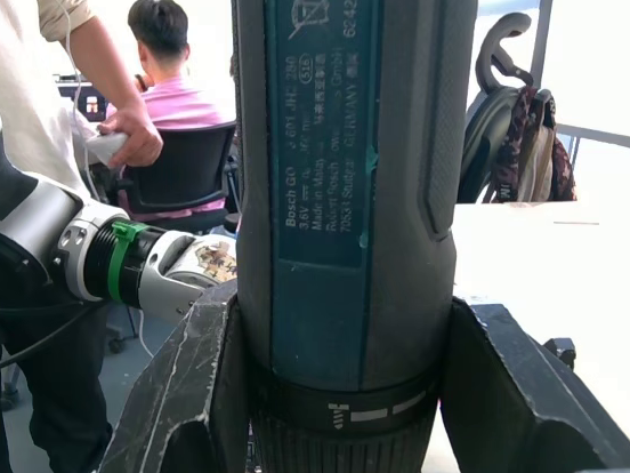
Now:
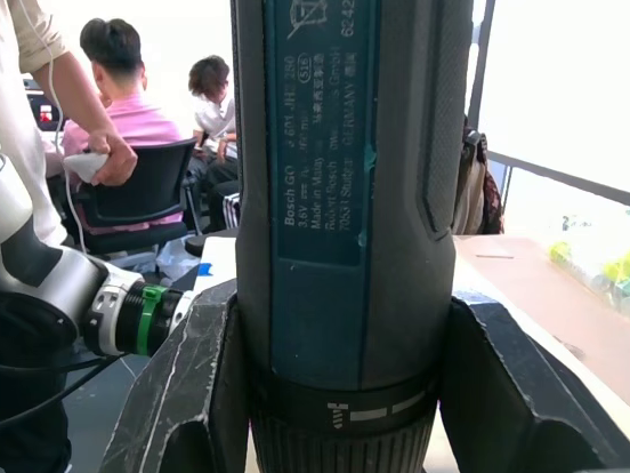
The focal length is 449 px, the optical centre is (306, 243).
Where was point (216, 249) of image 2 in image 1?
hidden
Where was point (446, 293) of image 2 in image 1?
on the gripper
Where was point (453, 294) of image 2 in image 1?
on the gripper
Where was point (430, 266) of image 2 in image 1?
on the gripper
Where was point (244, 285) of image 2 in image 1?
on the gripper
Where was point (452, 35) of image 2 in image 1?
on the gripper
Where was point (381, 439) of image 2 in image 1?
on the gripper
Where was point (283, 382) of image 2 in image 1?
on the gripper
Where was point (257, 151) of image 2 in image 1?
on the gripper
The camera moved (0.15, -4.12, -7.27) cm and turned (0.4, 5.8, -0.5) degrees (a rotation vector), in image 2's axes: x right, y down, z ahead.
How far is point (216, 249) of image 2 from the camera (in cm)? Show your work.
In image 1: hidden, so can't triangulate
Depth ~ 76.0 cm
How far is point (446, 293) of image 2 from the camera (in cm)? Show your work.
In image 1: it moves with the camera, so can't triangulate
Depth ~ 7.3 cm
